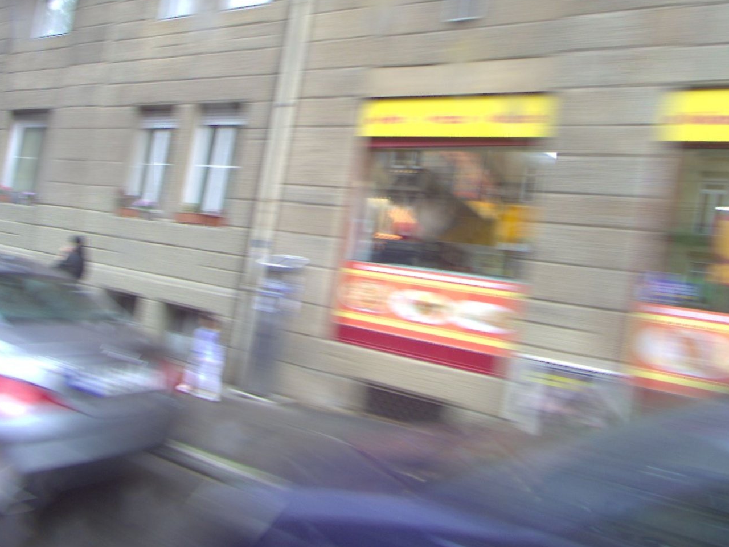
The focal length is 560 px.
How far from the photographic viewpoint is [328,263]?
23.2 feet

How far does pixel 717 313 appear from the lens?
19.9 ft

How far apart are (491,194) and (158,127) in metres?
6.04

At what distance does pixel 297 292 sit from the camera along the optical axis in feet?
23.7

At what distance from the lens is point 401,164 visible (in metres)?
7.49

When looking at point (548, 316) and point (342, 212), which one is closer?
point (548, 316)

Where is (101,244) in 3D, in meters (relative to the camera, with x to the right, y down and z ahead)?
(-4.45, -0.48, 9.16)

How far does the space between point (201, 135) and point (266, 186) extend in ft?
6.22

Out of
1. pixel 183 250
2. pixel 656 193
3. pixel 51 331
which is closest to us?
pixel 51 331

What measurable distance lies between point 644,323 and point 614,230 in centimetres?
91

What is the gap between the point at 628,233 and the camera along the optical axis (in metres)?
5.64

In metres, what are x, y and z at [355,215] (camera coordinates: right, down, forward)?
(-0.13, -0.72, 7.26)

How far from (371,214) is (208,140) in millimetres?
2927

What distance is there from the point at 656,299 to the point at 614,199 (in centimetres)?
102

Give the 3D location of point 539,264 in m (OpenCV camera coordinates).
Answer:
(1.78, -0.09, 5.96)

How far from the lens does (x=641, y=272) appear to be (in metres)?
5.58

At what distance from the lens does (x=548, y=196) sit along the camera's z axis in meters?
6.03

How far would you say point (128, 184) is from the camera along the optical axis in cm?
926

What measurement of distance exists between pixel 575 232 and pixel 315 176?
323 centimetres

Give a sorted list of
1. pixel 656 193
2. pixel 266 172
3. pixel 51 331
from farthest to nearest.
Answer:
pixel 266 172
pixel 656 193
pixel 51 331

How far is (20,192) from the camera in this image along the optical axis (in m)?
11.2

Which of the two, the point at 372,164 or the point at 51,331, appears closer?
the point at 51,331
